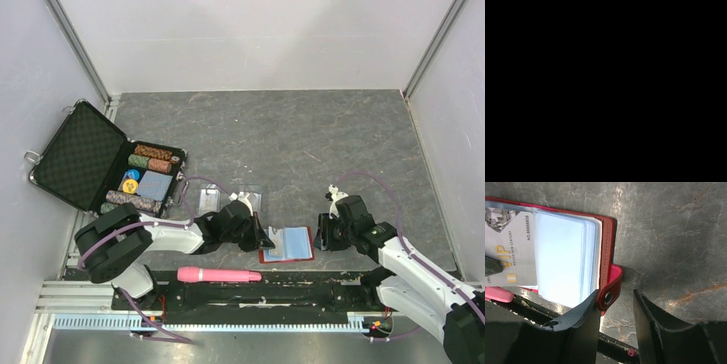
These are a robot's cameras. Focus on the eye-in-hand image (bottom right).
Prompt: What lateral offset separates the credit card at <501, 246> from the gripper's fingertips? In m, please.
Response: Left by 0.119 metres.

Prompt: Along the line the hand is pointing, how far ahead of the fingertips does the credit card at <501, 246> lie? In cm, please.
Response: About 4.4 centimetres.

